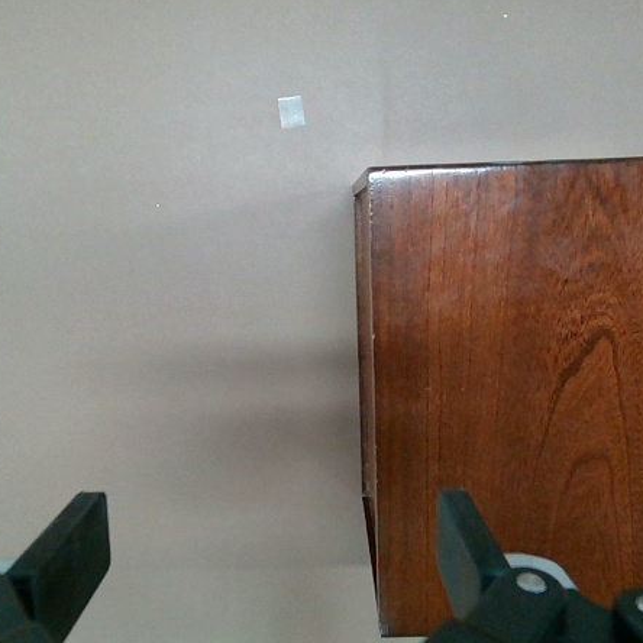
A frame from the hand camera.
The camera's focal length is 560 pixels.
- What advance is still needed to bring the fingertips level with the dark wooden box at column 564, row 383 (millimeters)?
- 221 millimeters from the fingertips.
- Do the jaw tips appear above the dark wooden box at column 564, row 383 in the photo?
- No.
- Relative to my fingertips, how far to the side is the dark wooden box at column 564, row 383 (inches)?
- Looks like 7.4 inches right.
